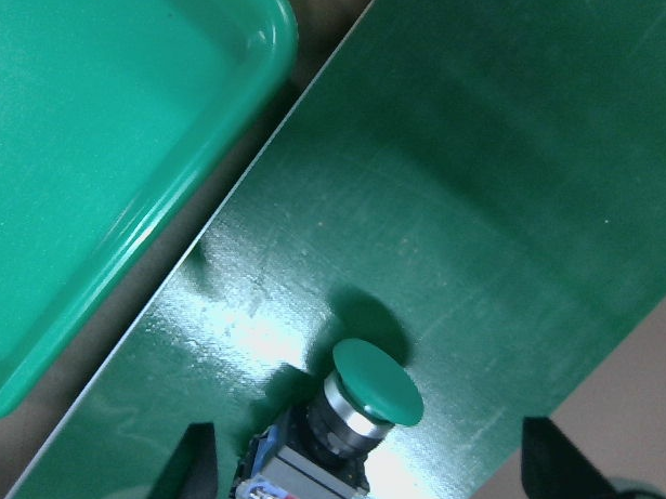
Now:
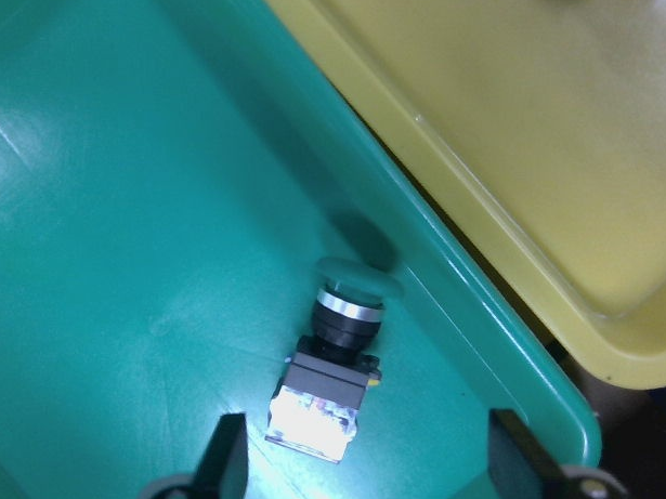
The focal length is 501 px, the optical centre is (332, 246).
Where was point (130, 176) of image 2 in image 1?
out of view
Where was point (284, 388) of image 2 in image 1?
moved
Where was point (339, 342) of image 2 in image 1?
moved
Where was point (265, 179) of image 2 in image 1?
out of view
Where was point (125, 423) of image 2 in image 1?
out of view
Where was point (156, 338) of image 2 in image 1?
out of view
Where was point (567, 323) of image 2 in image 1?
out of view
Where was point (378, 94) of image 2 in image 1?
out of view
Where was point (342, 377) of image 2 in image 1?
moved
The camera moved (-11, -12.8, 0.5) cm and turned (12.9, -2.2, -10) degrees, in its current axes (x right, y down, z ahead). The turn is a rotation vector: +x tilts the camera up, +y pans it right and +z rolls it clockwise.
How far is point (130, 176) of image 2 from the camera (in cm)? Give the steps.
Same point in image 1: out of view, so can't triangulate
Depth ≈ 23.3 cm
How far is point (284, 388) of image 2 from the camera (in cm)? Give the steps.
Same point in image 1: it moved, so can't triangulate
Depth ≈ 20.3 cm
